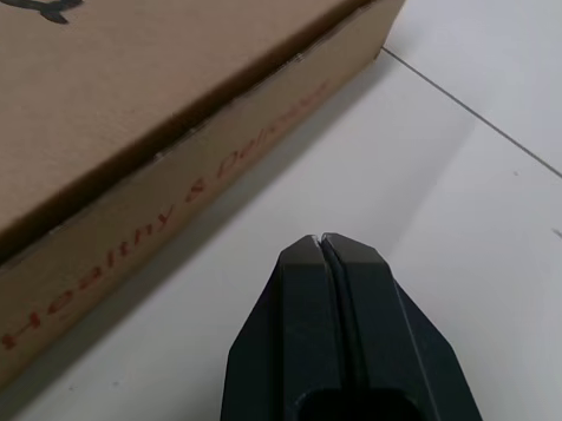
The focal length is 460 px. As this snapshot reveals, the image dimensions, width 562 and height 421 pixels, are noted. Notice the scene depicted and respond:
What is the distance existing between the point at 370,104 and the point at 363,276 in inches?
3.78

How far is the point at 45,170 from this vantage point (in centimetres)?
7.2

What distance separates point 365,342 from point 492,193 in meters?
0.102

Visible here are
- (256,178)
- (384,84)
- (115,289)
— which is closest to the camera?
(115,289)

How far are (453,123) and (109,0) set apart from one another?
0.376 feet

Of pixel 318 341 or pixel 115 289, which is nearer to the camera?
pixel 318 341

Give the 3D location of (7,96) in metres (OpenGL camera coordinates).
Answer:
(-0.047, 0.020, -0.080)

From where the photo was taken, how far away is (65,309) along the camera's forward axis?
0.094 m

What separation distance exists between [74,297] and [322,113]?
0.092 meters

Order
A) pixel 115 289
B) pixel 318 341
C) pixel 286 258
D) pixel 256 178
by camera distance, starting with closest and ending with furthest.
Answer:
pixel 318 341, pixel 286 258, pixel 115 289, pixel 256 178

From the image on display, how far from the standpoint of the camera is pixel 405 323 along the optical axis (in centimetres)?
6.7

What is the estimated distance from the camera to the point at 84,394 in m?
0.094

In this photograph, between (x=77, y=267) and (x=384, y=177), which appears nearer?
(x=77, y=267)

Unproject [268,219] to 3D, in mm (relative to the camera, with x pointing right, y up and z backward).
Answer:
(-3, -2, -124)

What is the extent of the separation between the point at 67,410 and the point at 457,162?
127 mm

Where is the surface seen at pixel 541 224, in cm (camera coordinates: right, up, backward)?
(8.0, -0.4, -14.1)

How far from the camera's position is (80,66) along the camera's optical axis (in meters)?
0.087

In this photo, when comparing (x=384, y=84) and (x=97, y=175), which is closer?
(x=97, y=175)

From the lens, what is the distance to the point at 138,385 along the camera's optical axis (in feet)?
0.317

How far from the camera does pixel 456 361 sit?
0.213ft

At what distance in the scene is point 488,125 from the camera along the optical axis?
16.2cm

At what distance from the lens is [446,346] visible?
0.220 feet

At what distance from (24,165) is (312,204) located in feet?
0.247
